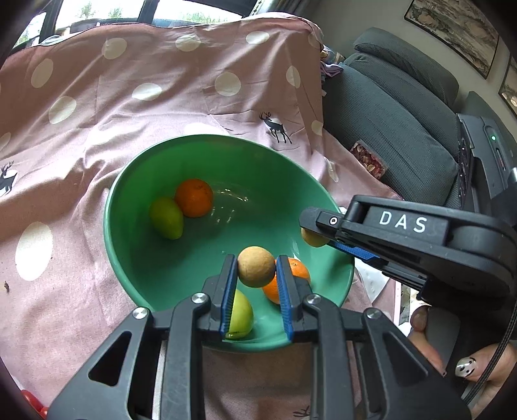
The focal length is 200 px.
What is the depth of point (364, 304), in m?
0.21
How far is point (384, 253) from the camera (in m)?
0.07
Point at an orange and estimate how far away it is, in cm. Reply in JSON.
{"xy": [194, 197], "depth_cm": 19.4}
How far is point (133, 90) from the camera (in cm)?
30.1
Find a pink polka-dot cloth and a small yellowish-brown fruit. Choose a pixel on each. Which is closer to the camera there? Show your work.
Pink polka-dot cloth: pixel (162, 97), depth ~ 33.5 cm
Small yellowish-brown fruit: pixel (312, 238), depth ~ 14.6 cm
Depths: 14.6 < 33.5
Closer: small yellowish-brown fruit
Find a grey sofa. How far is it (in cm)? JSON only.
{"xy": [404, 107], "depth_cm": 54.0}
